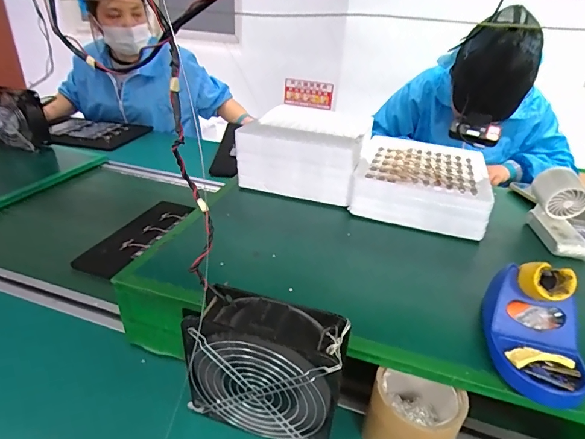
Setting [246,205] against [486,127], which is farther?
[486,127]

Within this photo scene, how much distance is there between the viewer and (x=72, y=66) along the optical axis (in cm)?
127.9

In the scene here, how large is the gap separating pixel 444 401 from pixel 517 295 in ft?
0.447

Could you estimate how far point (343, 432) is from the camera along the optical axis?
1.316 ft

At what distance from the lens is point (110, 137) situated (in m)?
1.190

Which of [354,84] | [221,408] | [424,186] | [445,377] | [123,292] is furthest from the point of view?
[354,84]

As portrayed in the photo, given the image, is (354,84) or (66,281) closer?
(66,281)

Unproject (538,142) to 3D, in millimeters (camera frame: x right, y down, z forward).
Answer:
(617, -195, 937)

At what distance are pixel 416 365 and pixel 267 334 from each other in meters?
0.148

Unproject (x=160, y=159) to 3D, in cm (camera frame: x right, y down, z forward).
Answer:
(-39.0, -17.7, 110.0)

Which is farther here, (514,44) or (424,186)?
(514,44)

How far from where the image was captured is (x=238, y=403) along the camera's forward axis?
0.374 meters

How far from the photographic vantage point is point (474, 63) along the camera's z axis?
29.44 inches

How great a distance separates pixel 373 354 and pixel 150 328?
267 mm

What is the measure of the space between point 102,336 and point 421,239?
0.482 metres

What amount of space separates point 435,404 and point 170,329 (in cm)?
30.8

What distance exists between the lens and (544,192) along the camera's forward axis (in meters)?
0.577

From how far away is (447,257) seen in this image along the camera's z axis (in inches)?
21.85

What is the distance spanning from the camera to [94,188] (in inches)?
35.97

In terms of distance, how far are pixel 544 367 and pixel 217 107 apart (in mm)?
1216

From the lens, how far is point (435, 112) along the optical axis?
931mm

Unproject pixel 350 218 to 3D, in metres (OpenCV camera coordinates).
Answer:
(0.093, -0.001, 0.601)

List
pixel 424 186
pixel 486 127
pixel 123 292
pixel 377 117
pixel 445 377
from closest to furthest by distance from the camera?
1. pixel 445 377
2. pixel 123 292
3. pixel 424 186
4. pixel 486 127
5. pixel 377 117
